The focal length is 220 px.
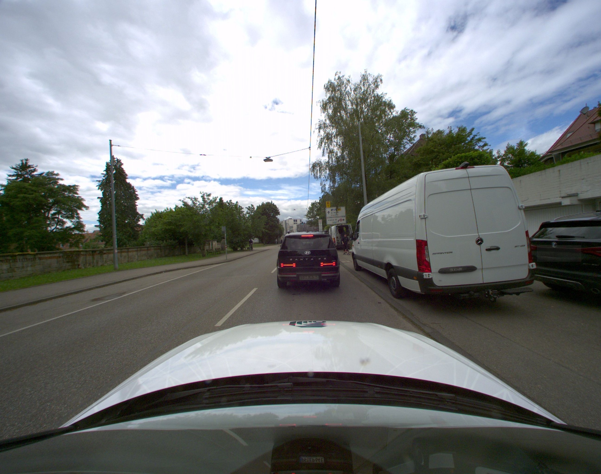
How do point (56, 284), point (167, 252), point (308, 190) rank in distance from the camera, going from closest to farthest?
point (56, 284) → point (308, 190) → point (167, 252)

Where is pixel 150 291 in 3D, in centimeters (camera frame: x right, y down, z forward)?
(-532, 191, 776)

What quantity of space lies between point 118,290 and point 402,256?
32.7 ft

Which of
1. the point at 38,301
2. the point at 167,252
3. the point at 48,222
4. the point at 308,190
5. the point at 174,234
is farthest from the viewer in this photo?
the point at 48,222

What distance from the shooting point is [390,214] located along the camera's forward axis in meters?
5.32

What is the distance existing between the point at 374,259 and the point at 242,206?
96.4ft

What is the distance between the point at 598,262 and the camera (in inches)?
143

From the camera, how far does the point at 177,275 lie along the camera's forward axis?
11.8 m

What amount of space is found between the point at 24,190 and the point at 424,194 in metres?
52.7

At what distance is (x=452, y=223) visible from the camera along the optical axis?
12.9ft

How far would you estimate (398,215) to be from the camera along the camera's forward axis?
4.88 metres

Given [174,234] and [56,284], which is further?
[174,234]

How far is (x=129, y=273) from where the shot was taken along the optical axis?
12.8 meters

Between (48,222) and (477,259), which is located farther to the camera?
(48,222)

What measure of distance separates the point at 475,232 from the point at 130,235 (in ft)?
184

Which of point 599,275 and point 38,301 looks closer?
point 599,275

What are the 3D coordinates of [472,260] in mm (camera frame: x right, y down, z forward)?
(2903, 419, 3883)

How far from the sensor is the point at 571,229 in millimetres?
4850

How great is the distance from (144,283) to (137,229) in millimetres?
46947

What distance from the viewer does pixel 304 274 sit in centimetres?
613

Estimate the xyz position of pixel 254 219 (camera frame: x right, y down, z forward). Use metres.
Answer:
(-7.93, -2.56, 35.79)

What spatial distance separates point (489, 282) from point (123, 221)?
56161mm

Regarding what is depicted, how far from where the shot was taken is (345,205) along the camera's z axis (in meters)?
25.8
